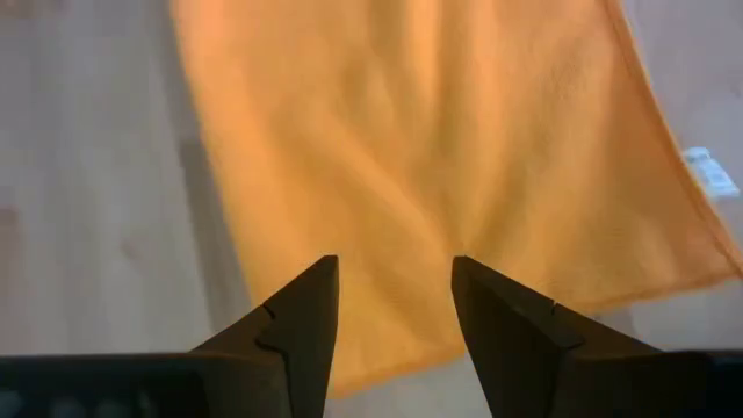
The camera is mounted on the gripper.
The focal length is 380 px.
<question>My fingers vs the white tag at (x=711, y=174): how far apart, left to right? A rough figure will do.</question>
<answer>0.14 m to the right</answer>
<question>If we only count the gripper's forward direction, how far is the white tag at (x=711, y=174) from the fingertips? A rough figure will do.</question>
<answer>Around 0.07 m</answer>
